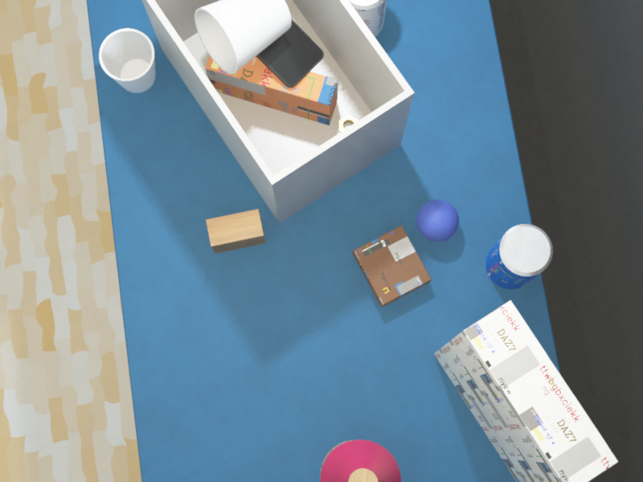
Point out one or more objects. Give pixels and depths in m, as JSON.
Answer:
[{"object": "ball", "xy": [437, 220], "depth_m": 1.380}, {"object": "cup", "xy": [129, 59], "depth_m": 1.472}]

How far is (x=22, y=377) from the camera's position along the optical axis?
6.635 feet

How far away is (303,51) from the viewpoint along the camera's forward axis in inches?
54.21

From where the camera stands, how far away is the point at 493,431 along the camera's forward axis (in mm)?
1315

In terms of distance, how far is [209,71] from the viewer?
139.0 centimetres

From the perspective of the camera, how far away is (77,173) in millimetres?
2097

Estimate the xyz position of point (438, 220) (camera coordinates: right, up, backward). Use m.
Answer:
(0.153, 0.027, -1.380)

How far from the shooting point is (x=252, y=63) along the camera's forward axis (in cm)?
138.2

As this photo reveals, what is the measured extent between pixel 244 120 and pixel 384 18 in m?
0.247

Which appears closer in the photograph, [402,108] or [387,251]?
[402,108]

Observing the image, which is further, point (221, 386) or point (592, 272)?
point (592, 272)

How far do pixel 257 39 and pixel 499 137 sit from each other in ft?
1.237

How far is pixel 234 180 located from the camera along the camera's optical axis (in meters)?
1.448

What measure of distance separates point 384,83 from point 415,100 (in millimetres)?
172

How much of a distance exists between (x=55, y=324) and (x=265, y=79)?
2.882 ft

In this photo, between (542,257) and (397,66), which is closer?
(542,257)

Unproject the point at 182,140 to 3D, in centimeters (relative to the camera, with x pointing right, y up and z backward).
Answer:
(-19.3, 13.9, -145.8)

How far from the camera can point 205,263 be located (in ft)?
4.679
